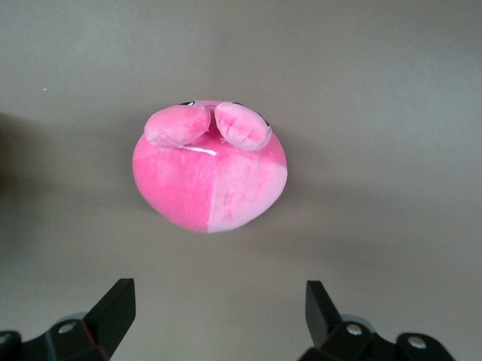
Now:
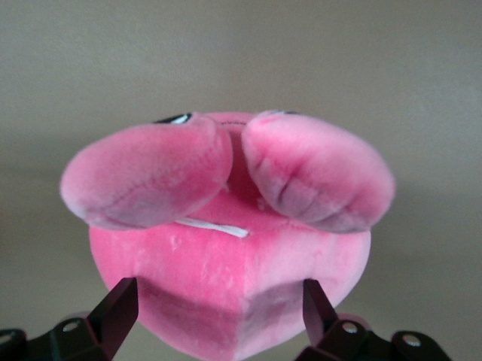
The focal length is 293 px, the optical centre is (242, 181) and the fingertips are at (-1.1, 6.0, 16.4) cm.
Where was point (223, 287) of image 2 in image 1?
[205, 178]
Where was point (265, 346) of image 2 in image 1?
[225, 217]
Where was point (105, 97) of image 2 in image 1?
[133, 87]
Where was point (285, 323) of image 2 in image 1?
[235, 206]
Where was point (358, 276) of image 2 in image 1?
[278, 190]
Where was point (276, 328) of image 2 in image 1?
[230, 207]
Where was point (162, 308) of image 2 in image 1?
[176, 195]
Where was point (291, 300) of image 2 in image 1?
[237, 192]
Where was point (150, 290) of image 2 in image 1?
[170, 185]
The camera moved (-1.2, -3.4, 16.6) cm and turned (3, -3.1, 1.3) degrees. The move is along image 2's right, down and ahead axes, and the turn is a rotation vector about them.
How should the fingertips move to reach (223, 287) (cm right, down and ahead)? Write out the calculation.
In image 1: (205, 178)
Lens distortion: small
With the camera's turn undone = (205, 178) rotated by (-3, 3.1, -1.3) degrees = (221, 194)
Parallax in y = 194 - 287 = -93 px
Pixels from centre = 194 - 181 = 13 px
Depth = (focal length * move down - pixels from centre * move ahead) / parallax = (293 * (-3.4) - 13 * 16.6) / (-93) = (-996.2 - 215.8) / (-93) = -1212 / (-93) = 13.0 cm
Right of the camera = (x - centre x) * depth / focal length = (223 - 242) * 13.0 / 293 = -0.8 cm
Down from the camera = (y - centre y) * depth / focal length = (287 - 181) * 13.0 / 293 = 4.7 cm
From the fingertips = (right, down, depth) - fingertips = (-0.8, 4.7, 13.0) - (-1.1, 6.0, 16.4) = (0.3, -1.3, -3.4) cm
Between the fingers? maybe
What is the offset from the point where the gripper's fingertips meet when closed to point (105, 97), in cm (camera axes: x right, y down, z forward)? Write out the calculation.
In image 1: (133, 87)
Lens distortion: small
With the camera's turn undone = (133, 87) rotated by (-3, 3.1, -1.3) degrees = (150, 107)
Parallax in x = 150 - 105 = 45 px
Pixels from centre = 150 - 242 = -92 px
Depth = (focal length * move right - pixels from centre * move ahead) / parallax = (293 * (-1.2) - (-92) * 16.6) / 45 = (-351.6 - (-1527.2)) / 45 = 1175.6 / 45 = 26.1 cm
Right of the camera ~ -12.5 cm
Down from the camera ~ -7.6 cm
From the fingertips = (right, down, depth) - fingertips = (-12.5, -7.6, 26.1) - (-1.1, 6.0, 16.4) = (-11.4, -13.6, 9.7) cm
Between the fingers? no
